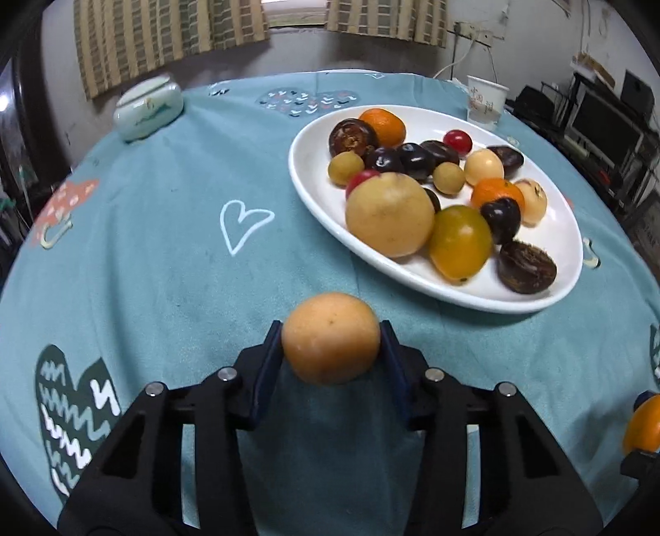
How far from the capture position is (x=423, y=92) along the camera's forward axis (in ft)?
1.328

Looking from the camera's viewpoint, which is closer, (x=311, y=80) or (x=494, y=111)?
(x=494, y=111)

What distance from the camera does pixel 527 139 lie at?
0.289 metres

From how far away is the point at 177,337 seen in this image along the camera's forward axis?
0.387 feet

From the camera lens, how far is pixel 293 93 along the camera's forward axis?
359 mm

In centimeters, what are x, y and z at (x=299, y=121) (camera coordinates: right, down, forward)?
(-3.9, -17.7, 28.4)

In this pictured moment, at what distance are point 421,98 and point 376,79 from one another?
4.16 inches

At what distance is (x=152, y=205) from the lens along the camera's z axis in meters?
0.183

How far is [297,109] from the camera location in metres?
0.318

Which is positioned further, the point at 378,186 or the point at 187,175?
the point at 187,175

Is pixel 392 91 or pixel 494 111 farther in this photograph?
pixel 392 91

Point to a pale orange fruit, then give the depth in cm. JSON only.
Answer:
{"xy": [331, 338], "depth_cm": 9.7}

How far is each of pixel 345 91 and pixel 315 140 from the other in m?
0.257

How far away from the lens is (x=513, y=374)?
106mm

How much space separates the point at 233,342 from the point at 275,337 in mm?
32

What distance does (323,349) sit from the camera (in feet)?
0.314

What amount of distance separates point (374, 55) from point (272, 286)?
42.63 inches

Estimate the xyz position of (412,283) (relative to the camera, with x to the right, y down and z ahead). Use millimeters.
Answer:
(36, 10, 106)
